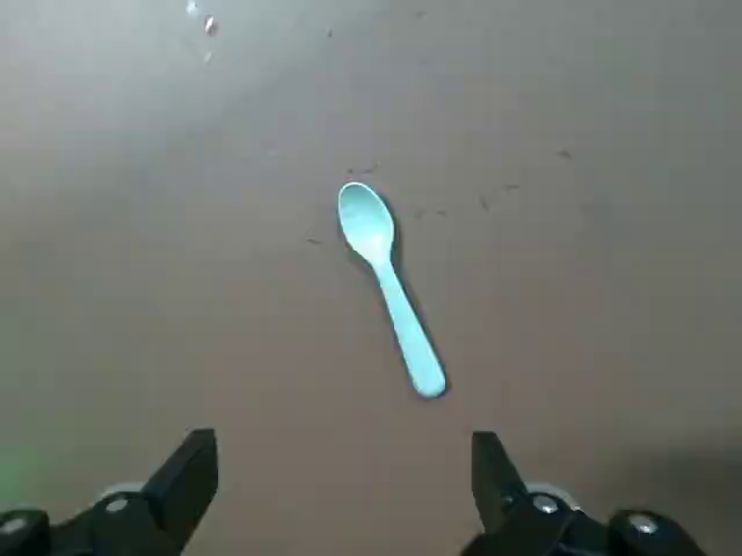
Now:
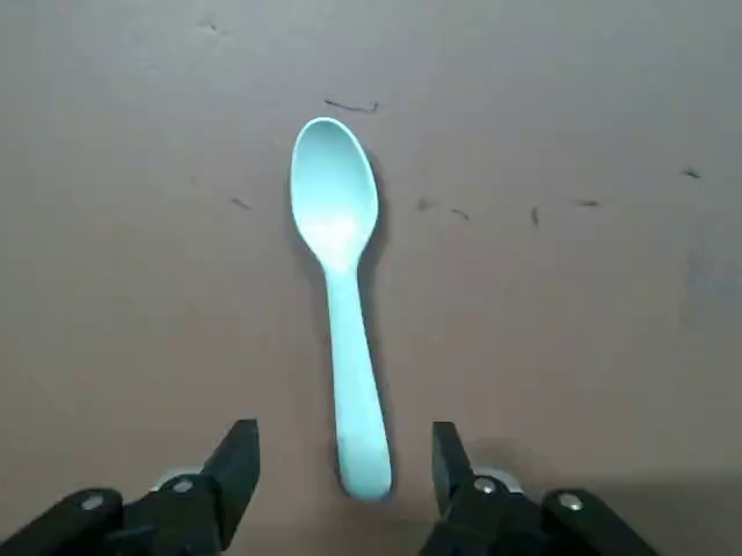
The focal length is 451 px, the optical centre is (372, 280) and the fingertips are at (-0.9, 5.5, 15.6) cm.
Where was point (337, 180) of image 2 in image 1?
[367, 214]
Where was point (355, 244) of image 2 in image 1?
[386, 247]
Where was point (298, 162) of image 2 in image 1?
[342, 210]
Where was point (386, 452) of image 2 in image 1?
[437, 362]
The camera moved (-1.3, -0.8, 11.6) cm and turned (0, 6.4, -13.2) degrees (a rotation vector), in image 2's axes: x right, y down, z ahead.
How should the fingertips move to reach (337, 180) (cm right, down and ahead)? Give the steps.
In image 1: (367, 214)
Lens distortion: small
Without the rotation = (367, 214) rotated by (0, -6.4, 13.2) degrees = (332, 208)
Parallax in y = 208 - 180 = 28 px
Pixels from centre = 208 - 280 = -72 px
Depth = (focal length * move down - pixels from centre * move ahead) / parallax = (451 * (-0.8) - (-72) * 11.6) / 28 = (-360.8 - (-835.2)) / 28 = 474.4 / 28 = 16.9 cm
Right of the camera = (x - centre x) * depth / focal length = (337 - 372) * 16.9 / 451 = -1.3 cm
Down from the camera = (y - centre y) * depth / focal length = (180 - 280) * 16.9 / 451 = -3.7 cm
From the fingertips = (right, down, depth) - fingertips = (-1.3, -3.7, 16.9) - (-0.9, 5.5, 15.6) = (-0.4, -9.2, 1.3) cm
Between the fingers? no
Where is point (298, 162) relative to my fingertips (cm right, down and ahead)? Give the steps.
In image 1: (342, 210)
Lens distortion: small
Without the rotation = (342, 210) rotated by (0, -6.4, 13.2) degrees = (308, 198)
Parallax in y = 198 - 162 = 36 px
Pixels from centre = 198 - 280 = -82 px
Depth = (focal length * move down - pixels from centre * move ahead) / parallax = (451 * (-0.8) - (-82) * 11.6) / 36 = (-360.8 - (-951.2)) / 36 = 590.4 / 36 = 16.4 cm
Right of the camera = (x - centre x) * depth / focal length = (298 - 372) * 16.4 / 451 = -2.7 cm
Down from the camera = (y - centre y) * depth / focal length = (162 - 280) * 16.4 / 451 = -4.3 cm
From the fingertips = (right, down, depth) - fingertips = (-2.7, -4.3, 16.4) - (-0.9, 5.5, 15.6) = (-1.8, -9.8, 0.8) cm
Between the fingers? no
